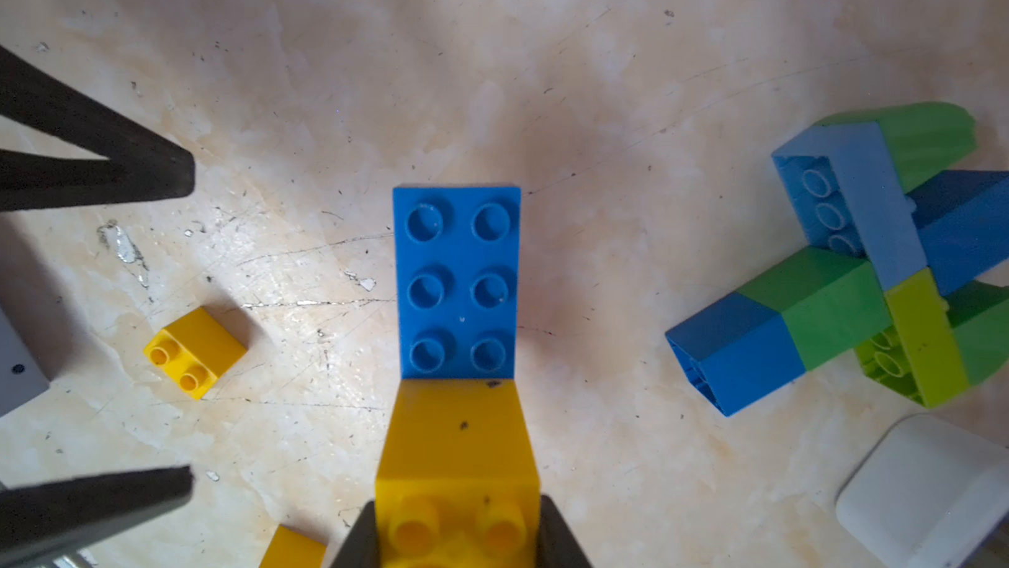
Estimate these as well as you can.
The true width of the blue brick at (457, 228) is 0.03 metres.
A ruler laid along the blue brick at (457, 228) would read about 0.05 metres.
